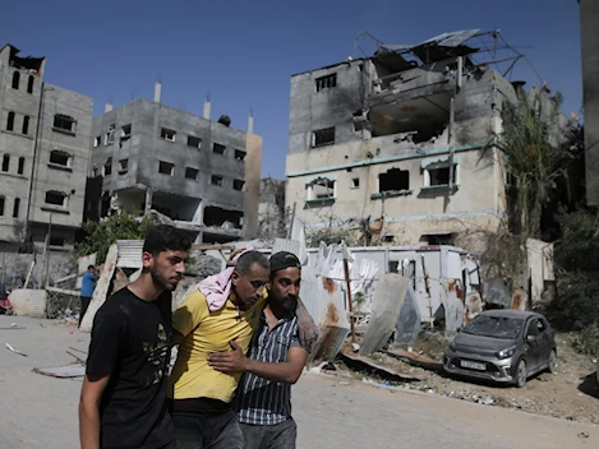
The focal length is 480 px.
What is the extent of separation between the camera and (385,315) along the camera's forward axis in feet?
38.0

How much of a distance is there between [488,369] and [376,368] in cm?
222

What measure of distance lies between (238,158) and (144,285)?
42512mm

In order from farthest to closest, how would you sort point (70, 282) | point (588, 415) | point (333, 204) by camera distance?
1. point (333, 204)
2. point (70, 282)
3. point (588, 415)

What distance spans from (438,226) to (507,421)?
58.7 feet

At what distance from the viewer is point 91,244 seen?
27.1 m

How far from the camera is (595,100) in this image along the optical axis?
21.6 meters

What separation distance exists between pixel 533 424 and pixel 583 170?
20076 millimetres

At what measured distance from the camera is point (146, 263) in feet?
7.71

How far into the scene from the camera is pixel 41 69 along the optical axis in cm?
3343

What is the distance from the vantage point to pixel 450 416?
24.6ft

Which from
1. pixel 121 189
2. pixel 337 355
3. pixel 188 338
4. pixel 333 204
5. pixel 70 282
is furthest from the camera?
pixel 121 189

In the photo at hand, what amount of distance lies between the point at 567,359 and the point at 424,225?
12.2 metres

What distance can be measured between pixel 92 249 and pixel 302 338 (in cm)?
2586

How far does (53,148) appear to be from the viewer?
3296 cm

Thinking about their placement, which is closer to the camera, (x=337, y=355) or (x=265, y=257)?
(x=265, y=257)

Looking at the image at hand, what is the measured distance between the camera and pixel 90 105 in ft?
115

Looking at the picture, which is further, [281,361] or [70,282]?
[70,282]

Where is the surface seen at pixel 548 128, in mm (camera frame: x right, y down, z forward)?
(12577, -4879, 24893)

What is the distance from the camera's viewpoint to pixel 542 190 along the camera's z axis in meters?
22.9

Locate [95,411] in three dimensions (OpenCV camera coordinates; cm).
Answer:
(-88, 80, 204)

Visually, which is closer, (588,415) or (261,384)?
(261,384)

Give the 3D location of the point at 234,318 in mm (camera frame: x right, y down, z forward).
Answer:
(-358, 514, 2633)
